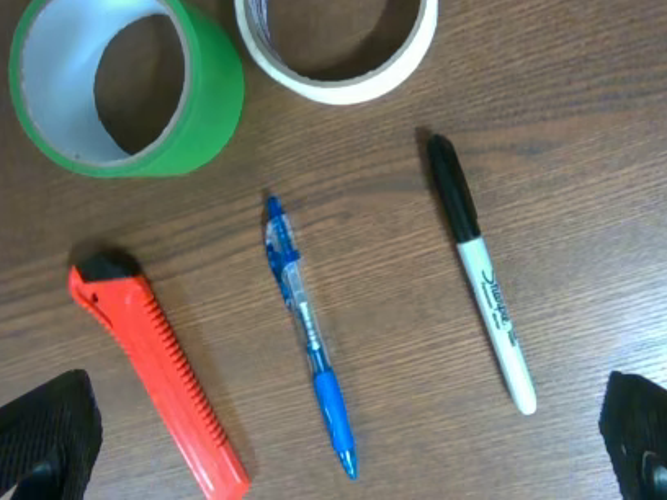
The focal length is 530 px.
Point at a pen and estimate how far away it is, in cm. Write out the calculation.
Position in the image: (448, 178)
Edges: (434, 136), (527, 414)
Span in the image = √((527 - 434)² + (414 - 136)²) = 293 px
Real span ≈ 13.7 cm
Depth = focal length × real span / span in the image = 530 × 13.7 / 293 = 24.8 cm
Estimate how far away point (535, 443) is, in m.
0.253
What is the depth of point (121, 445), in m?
0.287
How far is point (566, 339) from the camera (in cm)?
24.8
